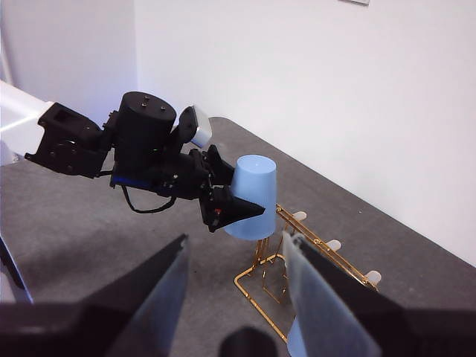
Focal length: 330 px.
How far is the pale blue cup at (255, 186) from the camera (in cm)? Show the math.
Actual span ≈ 11.9 cm
Opposite edges: (248, 240), (260, 156)
Apparent span = √((260 - 248)² + (240 - 156)²) = 85 px
Distance from the camera = focal length × actual span / apparent span = 330 × 11.9 / 85 = 46.2 cm
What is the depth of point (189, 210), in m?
0.79
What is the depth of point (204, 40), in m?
1.11
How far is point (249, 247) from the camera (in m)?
0.72
